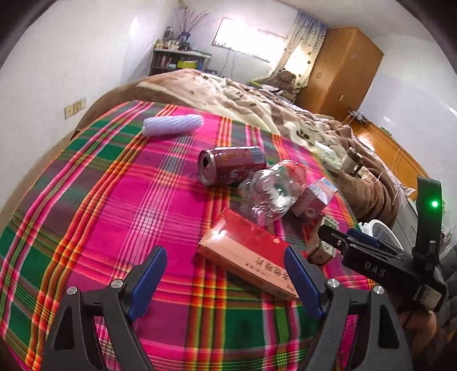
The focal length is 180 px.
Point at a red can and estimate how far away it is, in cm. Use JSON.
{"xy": [231, 168], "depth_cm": 21.1}
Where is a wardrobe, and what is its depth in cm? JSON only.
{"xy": [340, 71], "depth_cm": 129.6}
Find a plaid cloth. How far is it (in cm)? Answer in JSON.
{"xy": [100, 217], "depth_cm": 14.7}
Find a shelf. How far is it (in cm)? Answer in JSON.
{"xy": [177, 60], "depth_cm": 170.8}
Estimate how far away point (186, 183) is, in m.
0.222
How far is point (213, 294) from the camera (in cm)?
13.6
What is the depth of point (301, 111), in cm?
145.2
